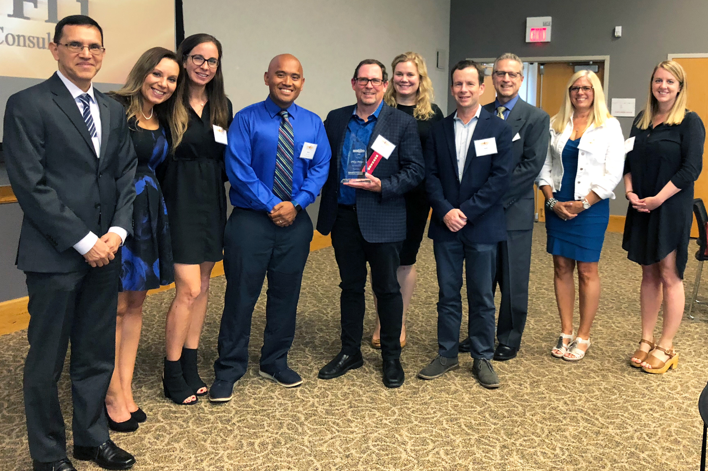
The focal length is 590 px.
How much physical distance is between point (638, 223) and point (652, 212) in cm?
9

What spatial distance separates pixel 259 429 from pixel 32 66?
9.19 ft

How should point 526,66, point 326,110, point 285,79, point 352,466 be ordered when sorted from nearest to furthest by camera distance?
point 352,466 → point 285,79 → point 326,110 → point 526,66

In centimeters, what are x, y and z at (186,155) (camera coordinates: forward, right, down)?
(264, -75, -36)

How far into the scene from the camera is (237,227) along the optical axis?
111 inches

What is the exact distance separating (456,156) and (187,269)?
1431 mm

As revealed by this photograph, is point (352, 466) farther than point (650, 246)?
No

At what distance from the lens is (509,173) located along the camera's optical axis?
3.00m

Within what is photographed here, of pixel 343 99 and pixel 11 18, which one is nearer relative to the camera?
pixel 11 18

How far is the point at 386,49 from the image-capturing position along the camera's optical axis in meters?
7.66

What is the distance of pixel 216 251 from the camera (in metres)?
2.78

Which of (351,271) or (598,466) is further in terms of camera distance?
(351,271)

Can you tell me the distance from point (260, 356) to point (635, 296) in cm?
315

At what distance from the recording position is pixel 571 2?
327 inches

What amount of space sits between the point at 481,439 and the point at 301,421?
0.80 metres

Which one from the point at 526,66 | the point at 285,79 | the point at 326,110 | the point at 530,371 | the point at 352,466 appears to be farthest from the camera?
the point at 526,66

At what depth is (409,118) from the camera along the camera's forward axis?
304 cm

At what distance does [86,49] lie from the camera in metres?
1.97

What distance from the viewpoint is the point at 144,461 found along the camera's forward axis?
232 centimetres

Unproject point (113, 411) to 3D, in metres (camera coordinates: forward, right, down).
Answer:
(2.53, -1.04, 0.76)

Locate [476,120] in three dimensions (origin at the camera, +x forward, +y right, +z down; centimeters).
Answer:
(300, 62, -58)

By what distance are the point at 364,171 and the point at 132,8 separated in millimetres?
2589

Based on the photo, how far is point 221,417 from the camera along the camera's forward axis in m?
2.69
